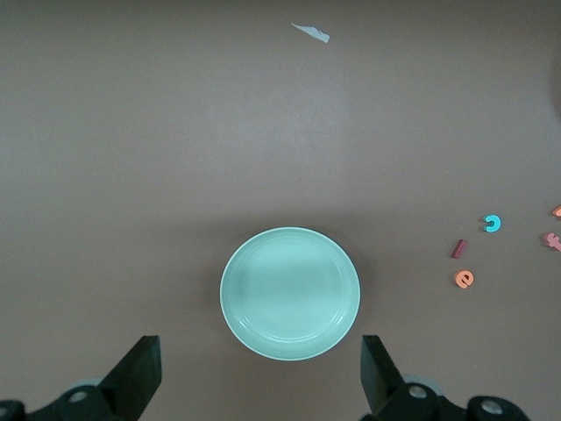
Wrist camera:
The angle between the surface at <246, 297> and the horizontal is 14 degrees.
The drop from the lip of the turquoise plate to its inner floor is 0.020 meters.
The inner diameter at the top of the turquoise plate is 0.185 meters.
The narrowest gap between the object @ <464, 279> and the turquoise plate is 0.144 meters.
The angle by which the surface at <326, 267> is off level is 8 degrees.
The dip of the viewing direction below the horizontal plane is 83 degrees.
